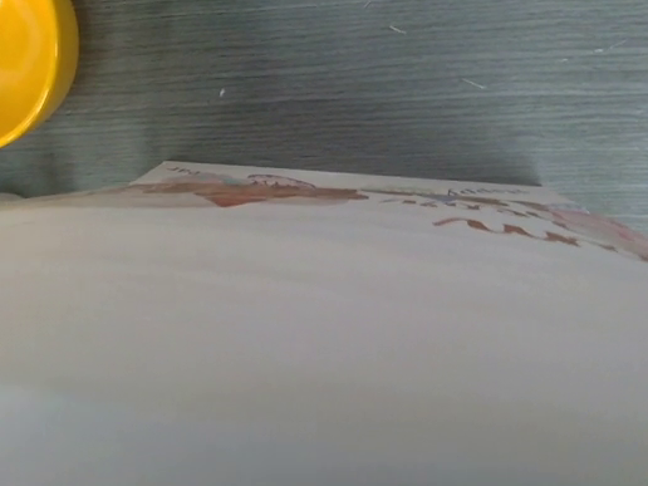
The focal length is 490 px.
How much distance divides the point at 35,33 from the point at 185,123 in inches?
3.24

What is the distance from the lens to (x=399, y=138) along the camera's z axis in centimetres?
26.4

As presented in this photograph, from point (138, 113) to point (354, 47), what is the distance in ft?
0.40

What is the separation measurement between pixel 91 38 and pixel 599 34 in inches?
10.20

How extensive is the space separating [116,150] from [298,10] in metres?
0.13

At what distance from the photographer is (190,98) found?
0.26 meters

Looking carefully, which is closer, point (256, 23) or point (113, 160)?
point (256, 23)

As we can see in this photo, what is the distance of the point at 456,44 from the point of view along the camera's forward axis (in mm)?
248

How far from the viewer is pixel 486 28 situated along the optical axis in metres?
0.24

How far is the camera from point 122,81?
26.1 centimetres

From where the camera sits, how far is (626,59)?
0.809ft

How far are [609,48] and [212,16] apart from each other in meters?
0.20

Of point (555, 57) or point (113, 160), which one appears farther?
point (113, 160)

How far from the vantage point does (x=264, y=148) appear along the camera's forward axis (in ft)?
0.88

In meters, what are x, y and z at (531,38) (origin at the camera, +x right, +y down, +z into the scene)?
(0.102, -0.101, 0.245)

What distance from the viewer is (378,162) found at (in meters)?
0.27

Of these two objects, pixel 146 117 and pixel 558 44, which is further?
pixel 146 117

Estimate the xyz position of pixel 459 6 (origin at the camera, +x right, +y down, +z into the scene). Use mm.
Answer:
(66, -116, 243)

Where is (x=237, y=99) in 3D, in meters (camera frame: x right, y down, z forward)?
(-0.046, -0.077, 0.261)

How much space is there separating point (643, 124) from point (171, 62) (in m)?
0.25

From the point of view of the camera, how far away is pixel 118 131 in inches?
10.62
